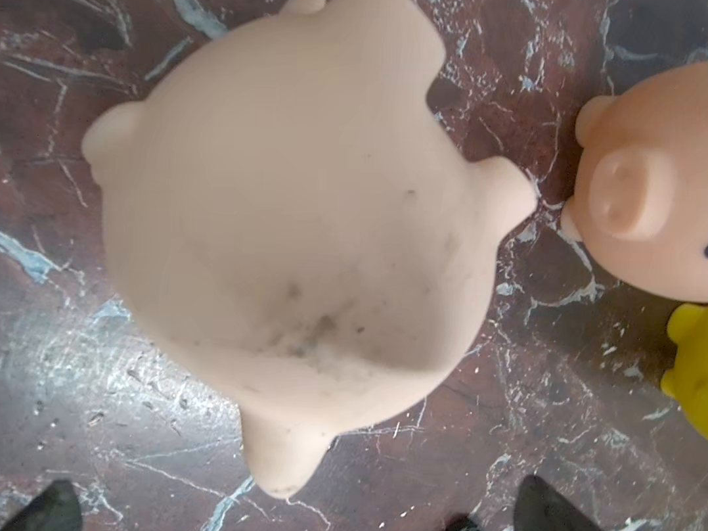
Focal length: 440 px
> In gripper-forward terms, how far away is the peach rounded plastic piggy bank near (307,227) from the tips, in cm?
1.8 centimetres.
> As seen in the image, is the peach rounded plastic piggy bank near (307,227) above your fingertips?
Yes.
